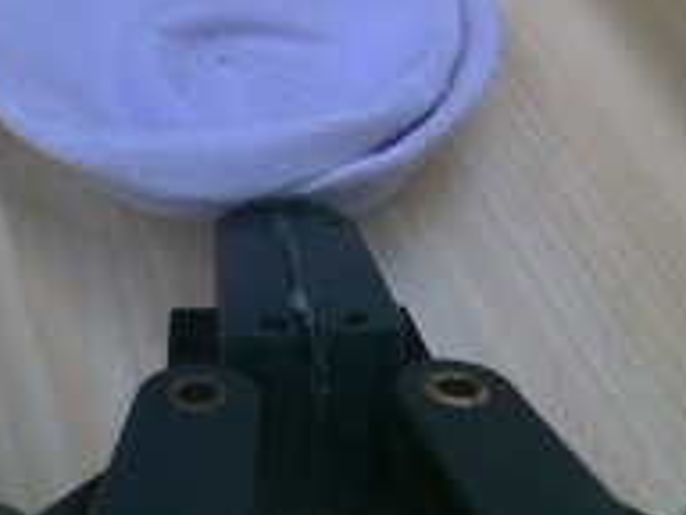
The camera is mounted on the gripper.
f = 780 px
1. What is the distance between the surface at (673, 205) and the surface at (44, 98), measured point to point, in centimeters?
9.5 cm
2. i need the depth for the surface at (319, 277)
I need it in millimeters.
77 mm
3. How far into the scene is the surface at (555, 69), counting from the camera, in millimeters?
139 mm
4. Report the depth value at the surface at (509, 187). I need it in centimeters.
12.8 cm
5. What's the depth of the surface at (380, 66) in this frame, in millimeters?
103 mm
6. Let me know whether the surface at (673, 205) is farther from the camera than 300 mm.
No
